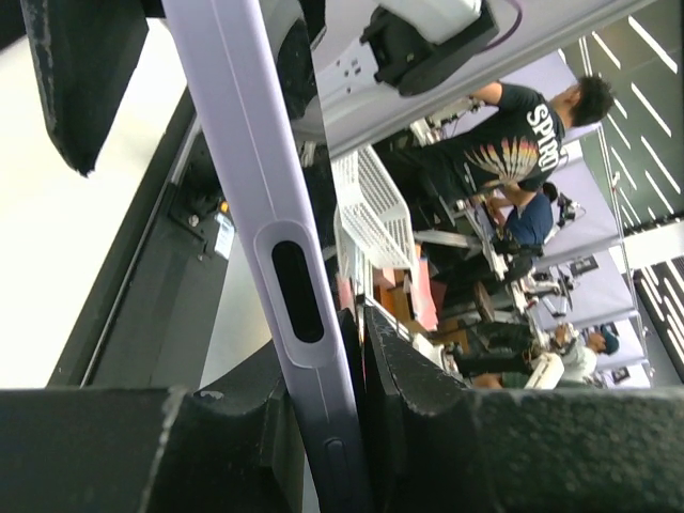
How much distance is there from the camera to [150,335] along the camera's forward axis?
48.9cm

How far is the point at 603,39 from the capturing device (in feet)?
11.53

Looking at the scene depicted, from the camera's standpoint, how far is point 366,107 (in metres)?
0.85

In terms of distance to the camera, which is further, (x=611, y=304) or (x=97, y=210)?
(x=611, y=304)

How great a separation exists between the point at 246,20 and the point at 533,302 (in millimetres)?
4102

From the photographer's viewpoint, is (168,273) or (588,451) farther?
(168,273)

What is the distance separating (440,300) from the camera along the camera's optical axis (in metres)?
3.26

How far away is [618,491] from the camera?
1.15 inches

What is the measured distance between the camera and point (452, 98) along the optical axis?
0.83 m

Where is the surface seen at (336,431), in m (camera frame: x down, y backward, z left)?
(0.033, -0.083, 0.002)

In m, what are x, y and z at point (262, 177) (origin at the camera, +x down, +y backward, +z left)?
(-0.013, -0.066, 0.013)

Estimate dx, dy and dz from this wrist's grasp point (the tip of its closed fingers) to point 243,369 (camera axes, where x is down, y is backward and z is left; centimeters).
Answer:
(0.5, 6.2, 1.9)

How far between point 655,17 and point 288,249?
4.50 m

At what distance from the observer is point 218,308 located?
0.59 metres

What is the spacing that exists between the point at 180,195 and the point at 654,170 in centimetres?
463.1

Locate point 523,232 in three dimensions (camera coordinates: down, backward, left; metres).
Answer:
(-0.217, -2.959, -1.267)

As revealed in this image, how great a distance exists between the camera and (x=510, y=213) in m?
3.08

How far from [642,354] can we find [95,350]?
15.526ft

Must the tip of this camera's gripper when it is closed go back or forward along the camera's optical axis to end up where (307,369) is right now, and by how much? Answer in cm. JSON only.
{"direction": "back", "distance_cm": 7.1}

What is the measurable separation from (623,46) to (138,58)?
4.53 meters

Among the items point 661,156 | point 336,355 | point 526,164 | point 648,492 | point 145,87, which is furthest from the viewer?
point 661,156

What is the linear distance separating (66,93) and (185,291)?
482mm

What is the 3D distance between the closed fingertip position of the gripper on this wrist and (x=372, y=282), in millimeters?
950

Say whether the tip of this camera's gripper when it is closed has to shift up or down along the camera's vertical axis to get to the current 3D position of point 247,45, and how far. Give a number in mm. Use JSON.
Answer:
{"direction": "up", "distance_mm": 48}

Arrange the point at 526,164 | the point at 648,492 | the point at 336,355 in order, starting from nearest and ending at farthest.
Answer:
the point at 648,492 < the point at 336,355 < the point at 526,164

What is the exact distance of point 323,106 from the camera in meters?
0.50

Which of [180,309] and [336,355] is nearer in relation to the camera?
[336,355]
